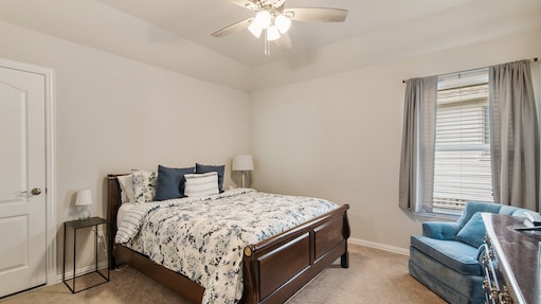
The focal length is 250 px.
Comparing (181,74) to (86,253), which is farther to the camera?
(181,74)

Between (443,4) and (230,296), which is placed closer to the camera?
(230,296)

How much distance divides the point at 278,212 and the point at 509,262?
167 centimetres

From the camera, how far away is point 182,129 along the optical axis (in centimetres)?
392

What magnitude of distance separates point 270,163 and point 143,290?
2750mm

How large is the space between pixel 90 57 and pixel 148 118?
2.94 ft

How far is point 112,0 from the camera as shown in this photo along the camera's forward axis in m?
2.59

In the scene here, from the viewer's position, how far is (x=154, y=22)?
3.01 metres

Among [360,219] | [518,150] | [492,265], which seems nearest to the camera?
[492,265]

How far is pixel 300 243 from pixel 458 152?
235 cm

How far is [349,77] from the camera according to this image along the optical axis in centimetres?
372

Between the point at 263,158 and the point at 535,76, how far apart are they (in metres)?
3.72

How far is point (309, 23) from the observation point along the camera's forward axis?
9.82 ft

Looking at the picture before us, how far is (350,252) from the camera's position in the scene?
333cm

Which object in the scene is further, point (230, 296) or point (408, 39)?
point (408, 39)

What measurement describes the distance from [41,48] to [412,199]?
14.5ft

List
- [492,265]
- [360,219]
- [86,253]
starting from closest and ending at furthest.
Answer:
[492,265]
[86,253]
[360,219]

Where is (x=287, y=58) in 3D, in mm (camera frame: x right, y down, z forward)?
(272, -1430, 3978)

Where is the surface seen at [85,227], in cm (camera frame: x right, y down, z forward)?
(-193, 79, 271)

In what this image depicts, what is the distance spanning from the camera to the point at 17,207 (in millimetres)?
2524

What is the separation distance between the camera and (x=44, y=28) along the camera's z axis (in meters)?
2.65

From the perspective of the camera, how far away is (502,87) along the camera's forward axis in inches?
102

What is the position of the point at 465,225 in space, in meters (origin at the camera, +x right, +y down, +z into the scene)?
(1.96, 0.74, 2.46)
